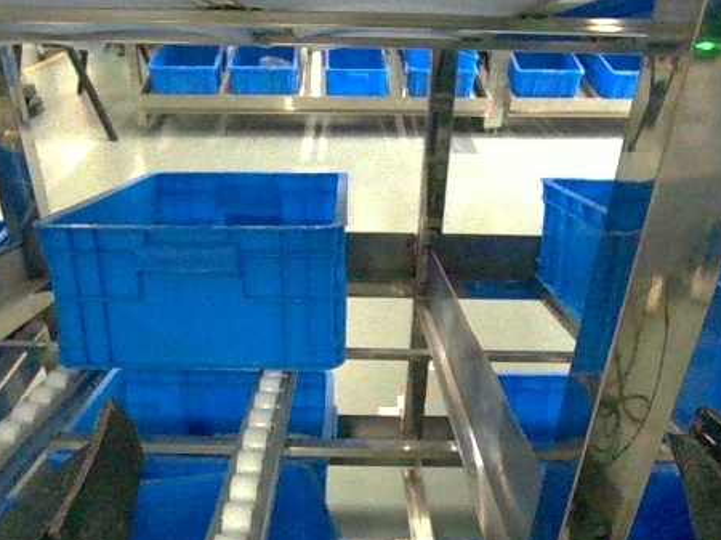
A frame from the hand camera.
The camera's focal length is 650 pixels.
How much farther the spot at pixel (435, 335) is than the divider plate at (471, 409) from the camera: 24 cm.
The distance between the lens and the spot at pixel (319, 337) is 70 cm.
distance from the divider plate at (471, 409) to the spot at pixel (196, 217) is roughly 60 cm
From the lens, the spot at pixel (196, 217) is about 107 cm away.
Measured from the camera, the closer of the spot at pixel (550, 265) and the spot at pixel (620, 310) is the spot at pixel (620, 310).
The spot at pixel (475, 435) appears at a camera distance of 65 cm.
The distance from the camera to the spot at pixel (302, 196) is 108 cm.
